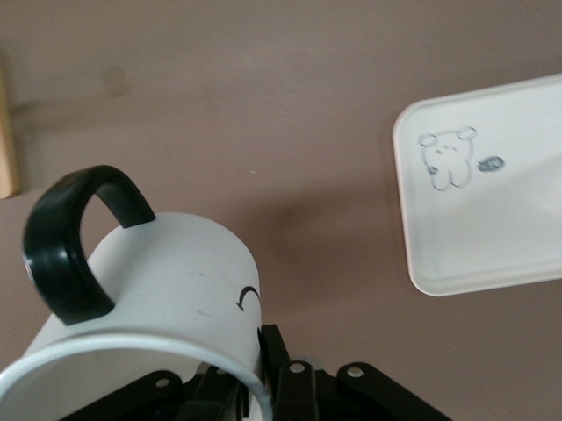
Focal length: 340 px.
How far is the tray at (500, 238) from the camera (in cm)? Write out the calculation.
Physical span ≈ 22.2 cm
Opposite edges: (475, 91), (498, 286)
Span in pixels = √((498 - 475)² + (286 - 91)²) = 196 px
Depth = focal length · physical span / span in pixels = 340 · 22.2 / 196 = 38.5 cm
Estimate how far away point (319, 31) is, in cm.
34.6
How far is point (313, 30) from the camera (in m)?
0.35
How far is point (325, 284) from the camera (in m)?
0.41
